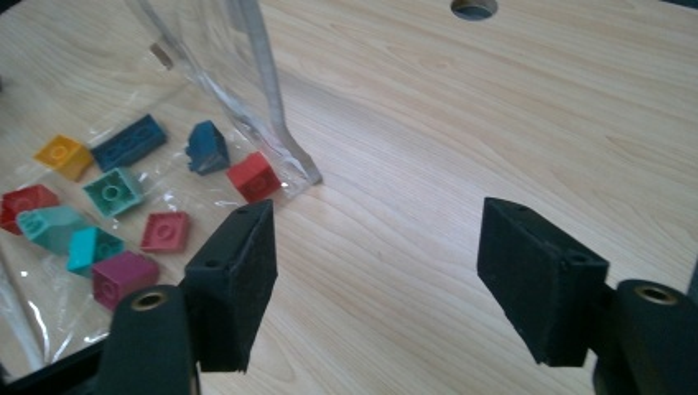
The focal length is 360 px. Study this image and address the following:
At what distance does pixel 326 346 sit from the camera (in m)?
0.241

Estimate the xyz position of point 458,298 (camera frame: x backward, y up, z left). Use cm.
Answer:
(-24.6, -7.0, -7.6)

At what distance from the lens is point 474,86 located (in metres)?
0.333

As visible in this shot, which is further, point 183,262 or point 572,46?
point 572,46

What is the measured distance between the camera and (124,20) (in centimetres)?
44.7

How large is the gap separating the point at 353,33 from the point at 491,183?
0.223 metres

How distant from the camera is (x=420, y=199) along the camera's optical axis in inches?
11.19

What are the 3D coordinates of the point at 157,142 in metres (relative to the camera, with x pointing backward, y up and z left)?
(-0.333, 0.052, 0.178)

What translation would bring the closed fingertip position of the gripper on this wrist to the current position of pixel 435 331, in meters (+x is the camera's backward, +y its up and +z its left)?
(-0.125, -0.083, -0.049)

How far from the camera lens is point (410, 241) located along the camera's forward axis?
269 millimetres

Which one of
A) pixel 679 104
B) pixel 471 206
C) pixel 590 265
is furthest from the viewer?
pixel 679 104

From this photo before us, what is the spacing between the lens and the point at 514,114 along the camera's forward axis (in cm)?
31.2

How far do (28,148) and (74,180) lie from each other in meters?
0.084

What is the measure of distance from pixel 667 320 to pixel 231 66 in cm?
39.9

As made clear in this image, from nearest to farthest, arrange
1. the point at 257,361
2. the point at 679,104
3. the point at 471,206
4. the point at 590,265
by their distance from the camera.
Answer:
the point at 590,265 < the point at 257,361 < the point at 471,206 < the point at 679,104

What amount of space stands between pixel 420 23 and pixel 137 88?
312 mm

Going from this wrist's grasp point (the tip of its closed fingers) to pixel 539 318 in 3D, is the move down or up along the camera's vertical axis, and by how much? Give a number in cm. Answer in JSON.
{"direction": "down", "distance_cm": 1.9}

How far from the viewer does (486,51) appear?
1.154ft

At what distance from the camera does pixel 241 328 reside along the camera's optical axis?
73mm

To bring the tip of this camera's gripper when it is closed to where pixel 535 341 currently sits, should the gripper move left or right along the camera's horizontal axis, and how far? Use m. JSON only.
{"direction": "right", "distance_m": 0.031}

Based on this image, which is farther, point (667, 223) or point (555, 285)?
point (667, 223)

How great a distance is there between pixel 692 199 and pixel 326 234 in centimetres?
27.0

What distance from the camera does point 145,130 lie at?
33.8 centimetres

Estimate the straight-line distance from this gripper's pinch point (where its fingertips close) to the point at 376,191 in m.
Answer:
0.180

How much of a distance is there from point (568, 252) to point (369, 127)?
26.5 centimetres

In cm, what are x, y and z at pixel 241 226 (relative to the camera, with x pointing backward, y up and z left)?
(-8.6, -0.7, 2.6)

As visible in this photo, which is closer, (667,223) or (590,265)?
(590,265)
